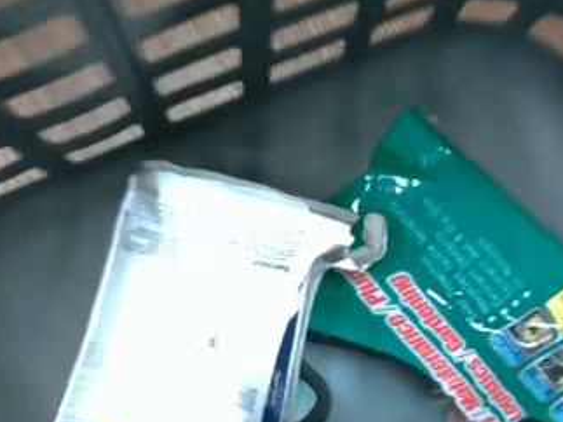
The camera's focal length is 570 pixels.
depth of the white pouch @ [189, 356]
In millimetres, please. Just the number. 182
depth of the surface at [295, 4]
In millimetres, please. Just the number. 153
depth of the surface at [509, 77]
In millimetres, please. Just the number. 222
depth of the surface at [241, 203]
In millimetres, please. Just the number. 188
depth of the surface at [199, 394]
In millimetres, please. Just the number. 180
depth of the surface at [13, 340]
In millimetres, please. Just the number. 200
